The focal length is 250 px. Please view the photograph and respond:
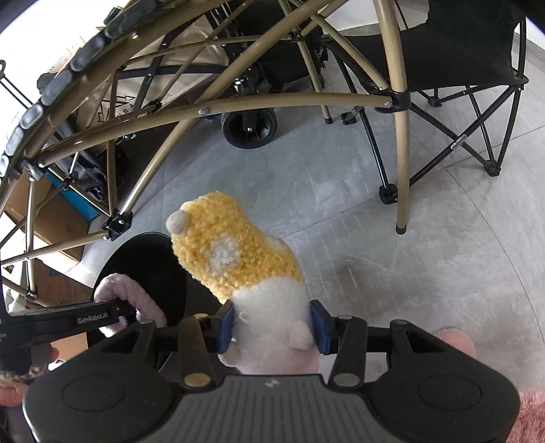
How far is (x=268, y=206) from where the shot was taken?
0.64 metres

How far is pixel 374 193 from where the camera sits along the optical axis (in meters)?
0.54

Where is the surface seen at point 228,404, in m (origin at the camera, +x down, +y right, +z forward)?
(0.035, -0.010, 0.047)

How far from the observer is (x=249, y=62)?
185mm

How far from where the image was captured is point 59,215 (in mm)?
825

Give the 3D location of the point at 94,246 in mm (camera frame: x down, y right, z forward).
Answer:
(6, -782, 907)

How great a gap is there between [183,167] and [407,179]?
793mm

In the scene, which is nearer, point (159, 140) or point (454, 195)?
point (454, 195)

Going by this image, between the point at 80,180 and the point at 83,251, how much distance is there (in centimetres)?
41.4

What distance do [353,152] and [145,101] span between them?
61.5 cm

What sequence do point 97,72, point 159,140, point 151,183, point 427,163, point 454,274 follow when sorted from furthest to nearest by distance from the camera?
point 159,140 > point 151,183 > point 427,163 > point 454,274 > point 97,72

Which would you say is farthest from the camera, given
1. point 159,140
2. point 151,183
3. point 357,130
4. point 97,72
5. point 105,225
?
point 159,140

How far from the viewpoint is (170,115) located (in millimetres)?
200

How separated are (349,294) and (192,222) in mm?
404

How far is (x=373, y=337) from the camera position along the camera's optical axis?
8.7 centimetres

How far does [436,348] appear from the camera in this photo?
0.215 feet

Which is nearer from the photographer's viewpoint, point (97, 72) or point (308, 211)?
point (97, 72)

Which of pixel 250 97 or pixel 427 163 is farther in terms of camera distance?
pixel 427 163

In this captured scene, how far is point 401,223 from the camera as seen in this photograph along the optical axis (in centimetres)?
44.9

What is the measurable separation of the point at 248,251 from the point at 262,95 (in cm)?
16.8

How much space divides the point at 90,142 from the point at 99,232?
0.16 meters

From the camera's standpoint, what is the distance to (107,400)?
0.04m

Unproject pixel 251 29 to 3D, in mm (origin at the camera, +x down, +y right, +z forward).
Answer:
(-590, -61, 503)
